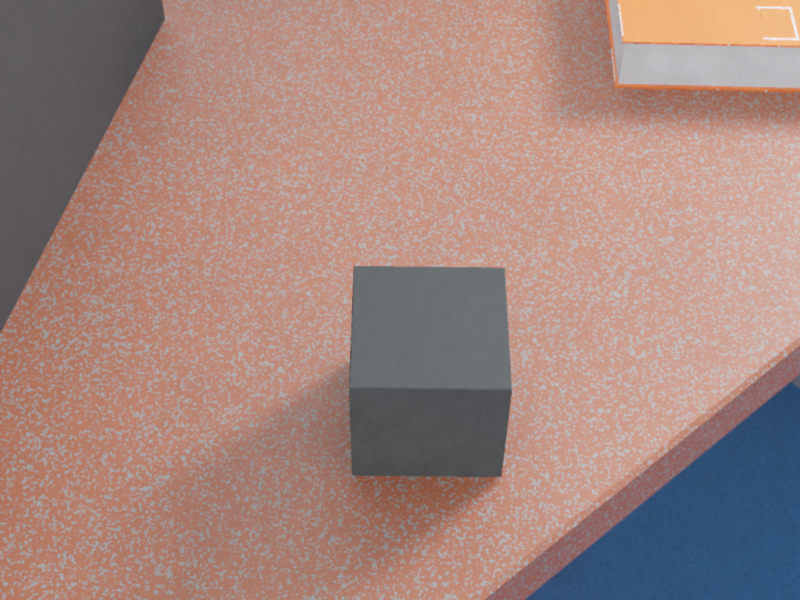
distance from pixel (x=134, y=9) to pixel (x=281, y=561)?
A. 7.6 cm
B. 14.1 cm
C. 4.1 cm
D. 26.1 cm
D
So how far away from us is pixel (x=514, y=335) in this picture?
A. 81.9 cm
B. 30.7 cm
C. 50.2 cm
C
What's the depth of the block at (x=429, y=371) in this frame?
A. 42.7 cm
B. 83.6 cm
A
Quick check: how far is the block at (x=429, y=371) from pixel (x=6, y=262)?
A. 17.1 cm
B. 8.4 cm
A
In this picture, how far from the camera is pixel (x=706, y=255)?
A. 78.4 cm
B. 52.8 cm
B
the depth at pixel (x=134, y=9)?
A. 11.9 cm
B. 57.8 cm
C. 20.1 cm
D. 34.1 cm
B
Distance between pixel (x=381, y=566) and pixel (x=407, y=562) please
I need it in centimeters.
0.9 cm
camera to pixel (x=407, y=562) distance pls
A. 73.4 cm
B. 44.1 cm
B
